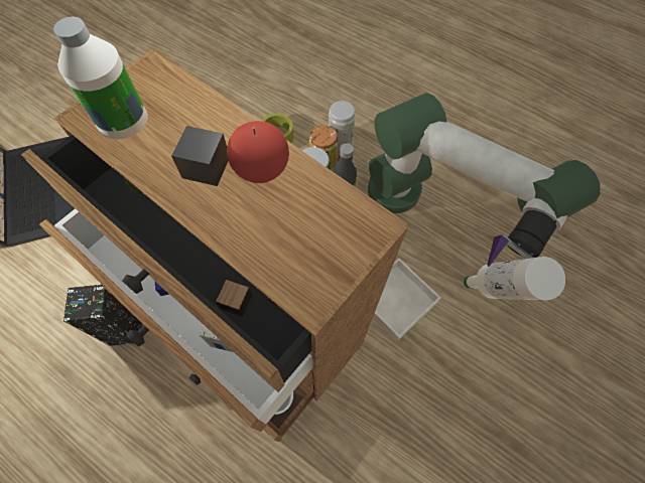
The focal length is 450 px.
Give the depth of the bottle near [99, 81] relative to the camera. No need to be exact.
roughly 48 cm
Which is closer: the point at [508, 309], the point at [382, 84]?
the point at [508, 309]
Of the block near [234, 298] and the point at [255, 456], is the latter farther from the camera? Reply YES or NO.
YES
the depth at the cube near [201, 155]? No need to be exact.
roughly 50 cm
